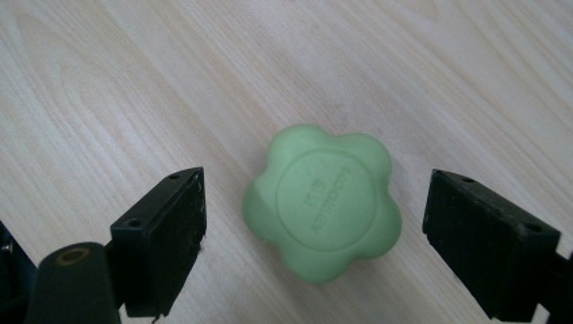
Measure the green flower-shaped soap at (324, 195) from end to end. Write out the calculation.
Actual size ≈ 6.1 cm
Endpoints: (272, 143), (383, 253)
Size in the image = √((383 - 272)² + (253 - 143)²) = 156 px
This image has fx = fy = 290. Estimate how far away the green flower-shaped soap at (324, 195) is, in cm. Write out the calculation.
Distance from the camera = focal length · actual size / size in the image = 290 · 6.1 / 156 = 11.3 cm
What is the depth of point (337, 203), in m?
0.112
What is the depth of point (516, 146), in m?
0.150
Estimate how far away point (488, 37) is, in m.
0.156
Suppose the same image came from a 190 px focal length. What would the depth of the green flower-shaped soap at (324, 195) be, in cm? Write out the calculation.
Distance from the camera = focal length · actual size / size in the image = 190 · 6.1 / 156 = 7.4 cm
